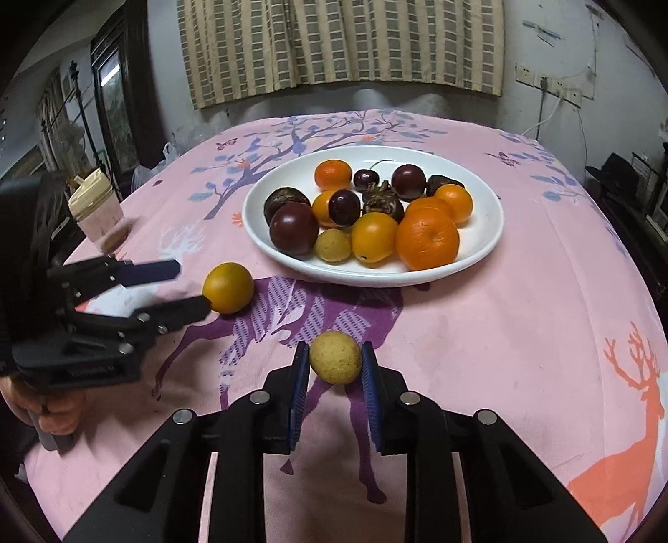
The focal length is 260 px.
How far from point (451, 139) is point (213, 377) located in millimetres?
543

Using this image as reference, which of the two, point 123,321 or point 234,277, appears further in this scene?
point 234,277

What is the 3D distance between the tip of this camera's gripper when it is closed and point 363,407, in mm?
36

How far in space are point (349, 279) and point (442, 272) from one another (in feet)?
0.19

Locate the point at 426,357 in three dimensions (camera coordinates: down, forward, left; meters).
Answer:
(0.045, 0.148, -0.056)

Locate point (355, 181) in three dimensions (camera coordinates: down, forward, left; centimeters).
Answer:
(-11.0, 25.9, -2.1)

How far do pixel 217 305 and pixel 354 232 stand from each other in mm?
114

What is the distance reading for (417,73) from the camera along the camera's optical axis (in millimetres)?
691

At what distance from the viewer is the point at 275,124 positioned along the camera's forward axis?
0.57 meters

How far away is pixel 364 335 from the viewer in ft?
0.54

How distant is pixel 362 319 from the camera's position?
17.2cm

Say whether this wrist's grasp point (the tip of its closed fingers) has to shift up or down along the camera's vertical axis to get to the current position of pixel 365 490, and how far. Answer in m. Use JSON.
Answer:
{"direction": "down", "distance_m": 0.068}

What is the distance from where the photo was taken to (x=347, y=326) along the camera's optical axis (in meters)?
0.17

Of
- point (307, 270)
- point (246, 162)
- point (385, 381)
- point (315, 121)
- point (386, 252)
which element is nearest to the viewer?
point (385, 381)

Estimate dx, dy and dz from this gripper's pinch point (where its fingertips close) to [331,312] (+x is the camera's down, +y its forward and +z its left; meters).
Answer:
(-0.017, 0.049, 0.004)

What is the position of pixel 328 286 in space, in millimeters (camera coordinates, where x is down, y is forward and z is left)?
(1, 193, 5)

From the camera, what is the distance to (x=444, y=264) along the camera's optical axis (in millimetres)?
158

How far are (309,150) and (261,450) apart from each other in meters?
0.45

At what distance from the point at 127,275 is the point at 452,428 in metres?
0.23

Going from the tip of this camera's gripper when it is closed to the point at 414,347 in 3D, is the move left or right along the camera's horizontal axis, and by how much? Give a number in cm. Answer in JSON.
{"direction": "right", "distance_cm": 4.9}

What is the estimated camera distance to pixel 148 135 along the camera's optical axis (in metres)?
1.04

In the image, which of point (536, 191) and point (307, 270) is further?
point (536, 191)

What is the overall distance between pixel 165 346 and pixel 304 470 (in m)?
0.14

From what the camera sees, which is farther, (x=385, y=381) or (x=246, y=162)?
(x=246, y=162)

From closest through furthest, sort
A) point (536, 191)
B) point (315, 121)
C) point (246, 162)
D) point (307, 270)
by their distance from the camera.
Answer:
1. point (307, 270)
2. point (536, 191)
3. point (246, 162)
4. point (315, 121)

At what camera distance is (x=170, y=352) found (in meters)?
0.17

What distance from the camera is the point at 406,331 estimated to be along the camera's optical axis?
0.534ft
